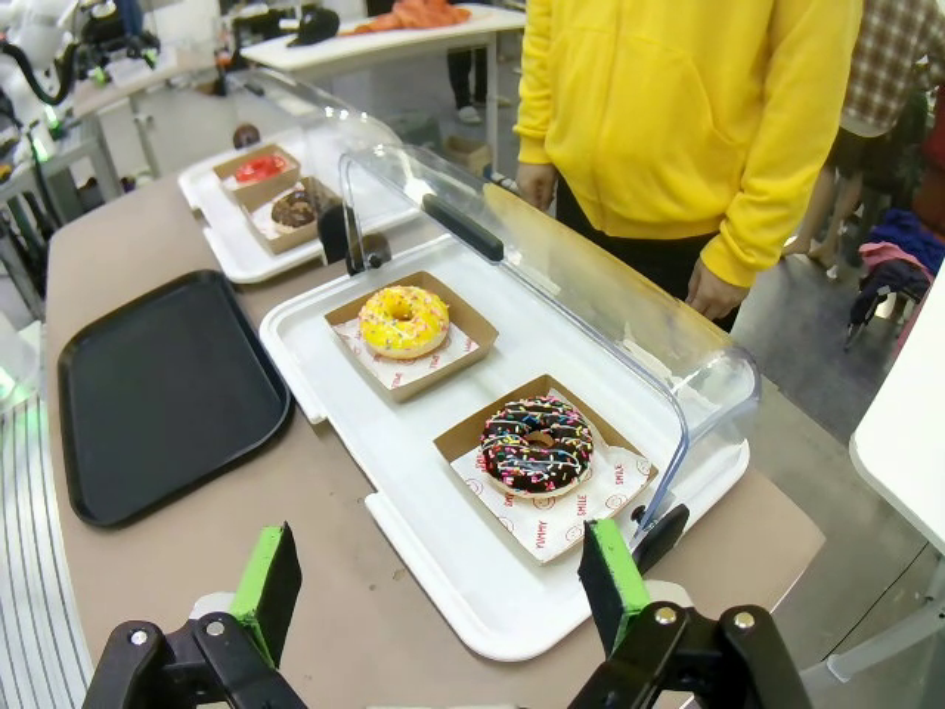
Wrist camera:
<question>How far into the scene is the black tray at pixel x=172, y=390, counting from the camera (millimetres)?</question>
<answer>556</answer>
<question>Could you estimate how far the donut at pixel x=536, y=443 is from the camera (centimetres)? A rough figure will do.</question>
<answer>45</answer>
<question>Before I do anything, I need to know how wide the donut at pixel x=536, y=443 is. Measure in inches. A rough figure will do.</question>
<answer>4</answer>
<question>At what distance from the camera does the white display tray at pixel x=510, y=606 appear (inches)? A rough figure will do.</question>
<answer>15</answer>
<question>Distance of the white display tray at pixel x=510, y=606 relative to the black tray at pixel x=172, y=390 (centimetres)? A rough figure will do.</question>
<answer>44</answer>
